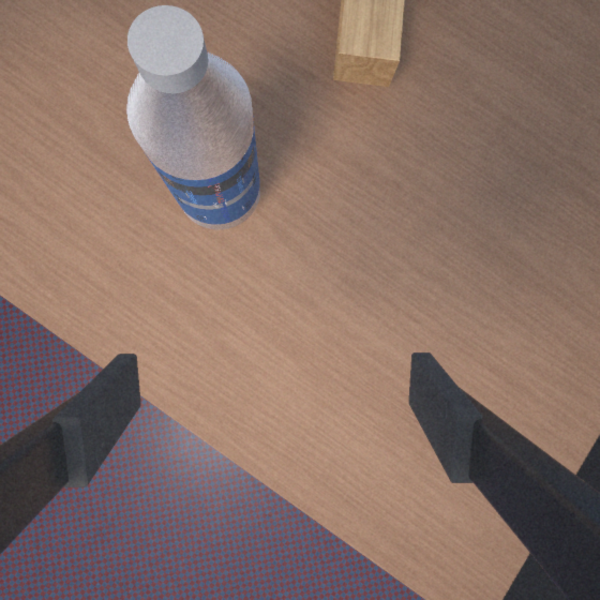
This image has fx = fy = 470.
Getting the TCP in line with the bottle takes 2 inches left and 4 inches up.
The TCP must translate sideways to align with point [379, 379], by 3 inches right.
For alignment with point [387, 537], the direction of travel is right.
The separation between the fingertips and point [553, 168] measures 13 inches.
